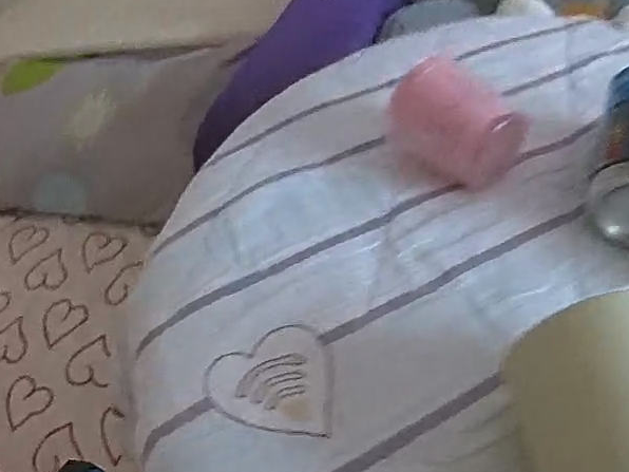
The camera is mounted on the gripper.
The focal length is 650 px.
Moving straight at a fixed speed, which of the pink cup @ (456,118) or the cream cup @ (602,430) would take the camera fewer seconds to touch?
The cream cup
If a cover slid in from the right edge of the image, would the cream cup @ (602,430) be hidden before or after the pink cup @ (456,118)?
Before
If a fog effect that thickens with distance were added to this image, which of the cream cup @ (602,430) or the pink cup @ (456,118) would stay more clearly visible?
The cream cup
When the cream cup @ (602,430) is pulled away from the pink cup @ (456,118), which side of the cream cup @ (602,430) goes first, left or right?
Right
